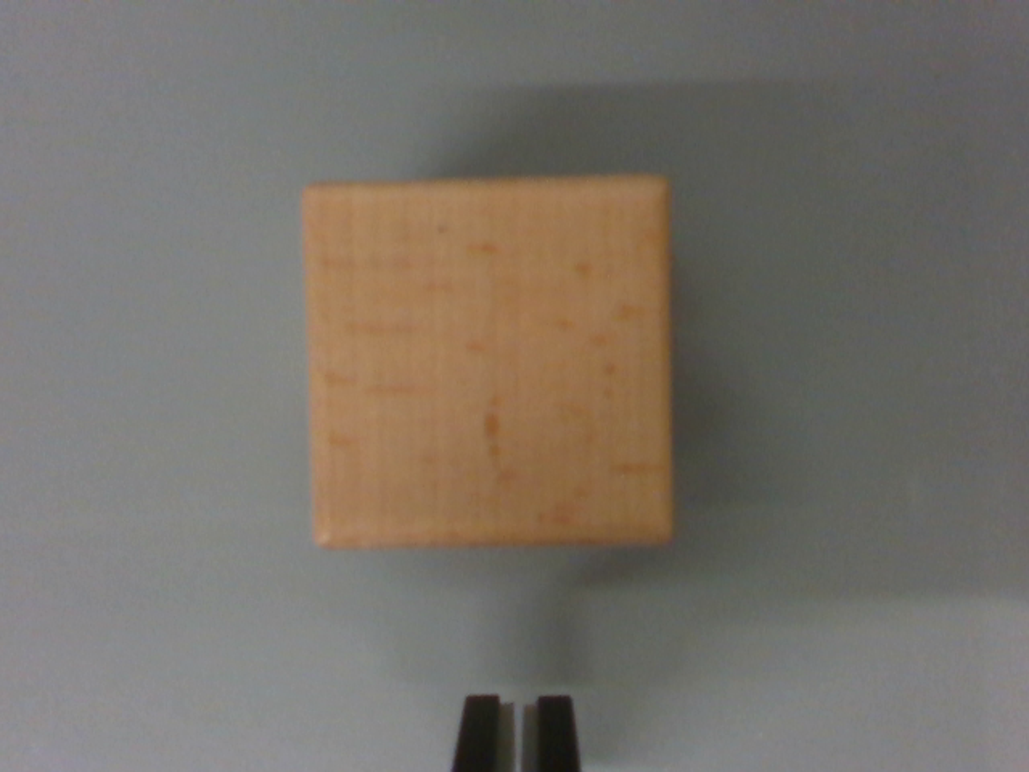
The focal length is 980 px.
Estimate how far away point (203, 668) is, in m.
0.16
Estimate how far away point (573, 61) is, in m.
0.16
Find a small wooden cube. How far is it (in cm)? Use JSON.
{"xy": [491, 385], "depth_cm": 11.8}
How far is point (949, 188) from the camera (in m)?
0.16
